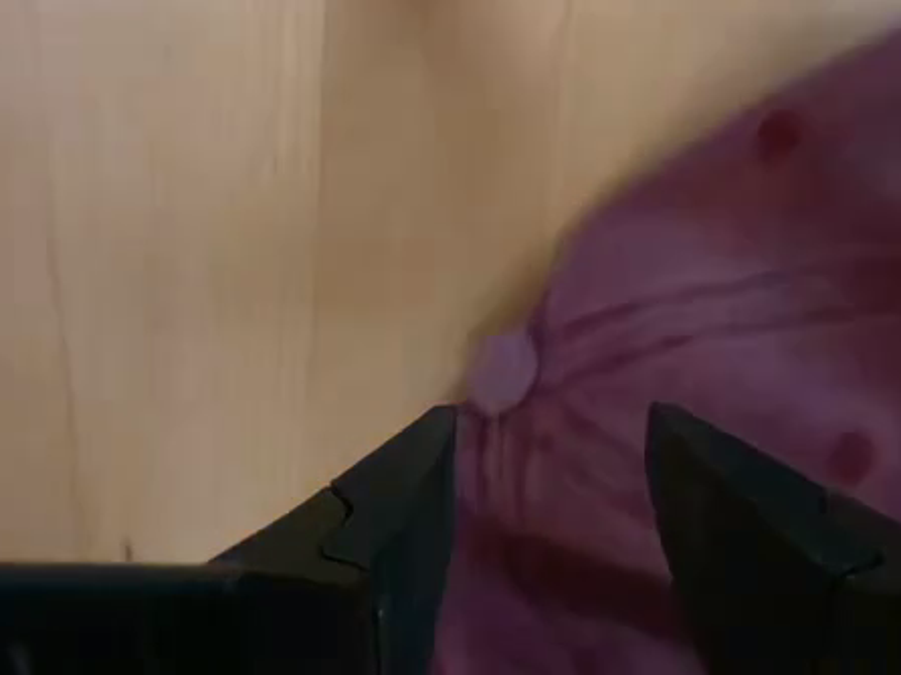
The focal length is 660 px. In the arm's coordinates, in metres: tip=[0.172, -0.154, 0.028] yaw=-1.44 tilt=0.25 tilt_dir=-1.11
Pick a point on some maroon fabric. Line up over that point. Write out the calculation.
Maroon fabric: at (790, 352)
Spot straight below the gripper: (492, 378)
Offset right in the image ~ 0.059 m
Offset up in the image ~ 0.005 m
Image right, in the arm's axes = (cos(yaw), sin(yaw)) = (cos(-1.44), sin(-1.44)) = (0.130, -0.991)
Image up, in the arm's axes = (-sin(yaw), cos(yaw)) = (0.991, 0.130)
Move = offset right * image right + offset up * image up = 0.059 * (0.130, -0.991) + 0.005 * (0.991, 0.130) = (0.013, -0.058) m
Goal = tip + move = (0.172, -0.154) + (0.013, -0.058) = (0.185, -0.212) m
Distance to move = sqrt(0.013**2 + (-0.058)**2) = 0.059 m
Lined up before the move (within 0.02 m)? 0.059 >= 0.02, so no
